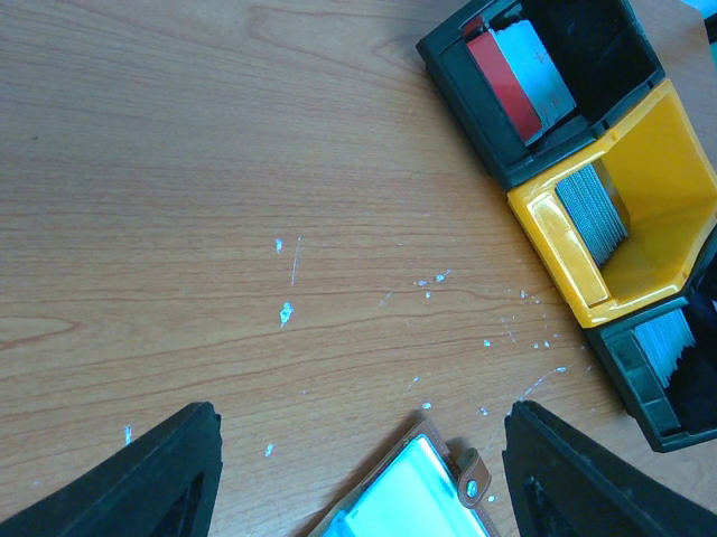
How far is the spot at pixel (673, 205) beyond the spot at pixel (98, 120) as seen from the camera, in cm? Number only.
18.6
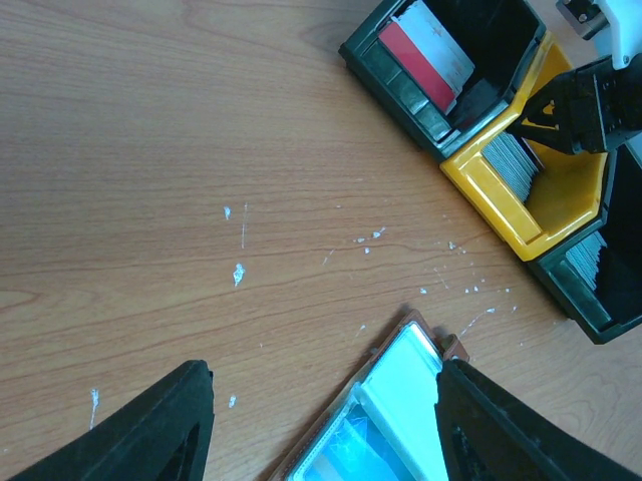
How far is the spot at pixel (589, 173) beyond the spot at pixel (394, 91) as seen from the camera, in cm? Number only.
5.5
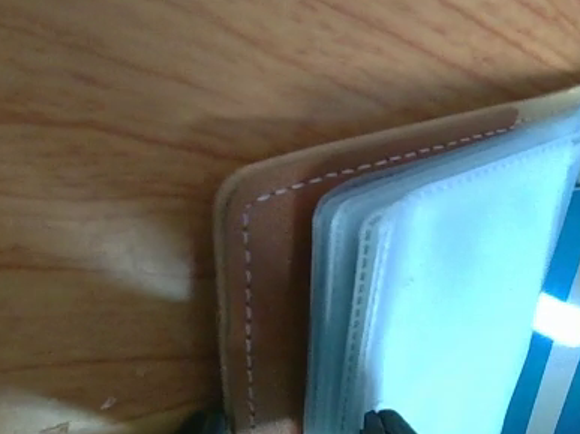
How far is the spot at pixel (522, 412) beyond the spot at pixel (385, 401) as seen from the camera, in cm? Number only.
3.7
